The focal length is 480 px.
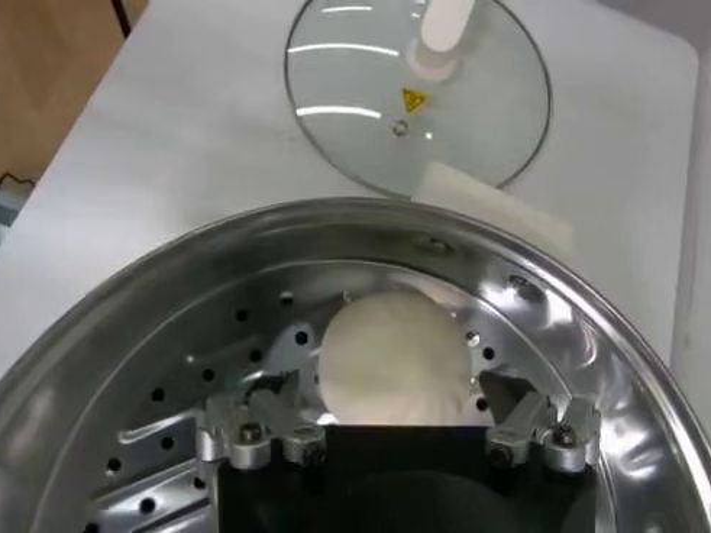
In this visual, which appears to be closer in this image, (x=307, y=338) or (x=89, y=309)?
(x=89, y=309)

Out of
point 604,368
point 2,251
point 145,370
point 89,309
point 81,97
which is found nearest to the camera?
point 89,309

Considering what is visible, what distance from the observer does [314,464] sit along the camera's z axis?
5.79 inches

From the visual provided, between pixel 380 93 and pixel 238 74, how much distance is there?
0.143 metres

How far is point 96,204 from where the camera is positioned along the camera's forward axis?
0.417 m

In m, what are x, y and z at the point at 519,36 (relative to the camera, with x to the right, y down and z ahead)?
(0.184, -0.258, 0.526)

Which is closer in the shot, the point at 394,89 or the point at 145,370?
the point at 145,370

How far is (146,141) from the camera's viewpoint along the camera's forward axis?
44.1 cm

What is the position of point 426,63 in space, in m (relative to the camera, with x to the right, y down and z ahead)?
(0.068, -0.195, 0.453)

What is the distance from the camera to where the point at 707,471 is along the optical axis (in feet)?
0.585

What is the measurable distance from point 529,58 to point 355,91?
8.03 inches

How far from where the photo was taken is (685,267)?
471 mm

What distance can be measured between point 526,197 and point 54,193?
0.436m

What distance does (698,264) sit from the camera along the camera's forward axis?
460mm

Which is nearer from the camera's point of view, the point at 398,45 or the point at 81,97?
the point at 398,45

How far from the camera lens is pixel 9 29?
50.88 inches

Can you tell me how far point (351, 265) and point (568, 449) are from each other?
5.73 inches

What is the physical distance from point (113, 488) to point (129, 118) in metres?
0.344

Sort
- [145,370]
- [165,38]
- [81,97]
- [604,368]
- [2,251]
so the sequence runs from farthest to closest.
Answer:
[81,97]
[165,38]
[2,251]
[145,370]
[604,368]

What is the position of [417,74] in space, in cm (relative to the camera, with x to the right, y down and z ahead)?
(6.3, -19.3, 47.4)

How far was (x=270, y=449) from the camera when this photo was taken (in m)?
0.149

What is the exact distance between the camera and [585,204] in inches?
18.81

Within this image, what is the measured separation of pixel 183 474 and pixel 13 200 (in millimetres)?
946
